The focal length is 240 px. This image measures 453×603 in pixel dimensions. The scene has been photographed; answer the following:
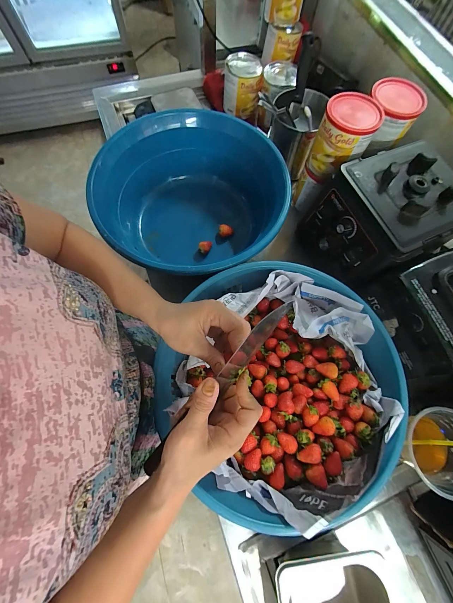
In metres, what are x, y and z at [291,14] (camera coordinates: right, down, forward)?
(0.169, -0.751, 0.637)

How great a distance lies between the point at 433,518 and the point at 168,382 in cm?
48.1

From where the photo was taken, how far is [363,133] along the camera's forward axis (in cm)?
41.6

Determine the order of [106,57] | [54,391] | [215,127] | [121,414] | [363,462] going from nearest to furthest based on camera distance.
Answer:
[54,391], [121,414], [363,462], [215,127], [106,57]

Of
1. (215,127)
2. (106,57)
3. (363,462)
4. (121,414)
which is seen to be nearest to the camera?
(121,414)

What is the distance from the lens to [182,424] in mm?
224

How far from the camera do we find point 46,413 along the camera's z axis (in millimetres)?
173

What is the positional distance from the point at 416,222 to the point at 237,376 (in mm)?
391

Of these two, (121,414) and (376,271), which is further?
(376,271)

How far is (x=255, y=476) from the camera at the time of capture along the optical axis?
0.351 meters

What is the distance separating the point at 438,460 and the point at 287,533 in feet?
0.871

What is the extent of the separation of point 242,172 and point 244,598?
0.799 metres

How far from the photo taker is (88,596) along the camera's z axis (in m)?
0.213

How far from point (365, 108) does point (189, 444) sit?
58.4 centimetres

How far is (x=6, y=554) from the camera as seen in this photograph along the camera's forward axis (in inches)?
5.33

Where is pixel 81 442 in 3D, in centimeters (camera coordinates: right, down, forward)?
(-10.7, 10.4, 18.0)

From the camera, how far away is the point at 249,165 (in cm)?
55.9

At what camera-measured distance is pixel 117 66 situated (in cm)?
146.3

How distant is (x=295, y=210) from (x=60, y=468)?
2.159 ft

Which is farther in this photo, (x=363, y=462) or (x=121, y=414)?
(x=363, y=462)

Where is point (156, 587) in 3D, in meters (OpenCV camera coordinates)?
(-0.283, 1.164, 0.989)

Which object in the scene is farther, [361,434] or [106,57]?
[106,57]

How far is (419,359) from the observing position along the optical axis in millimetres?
395
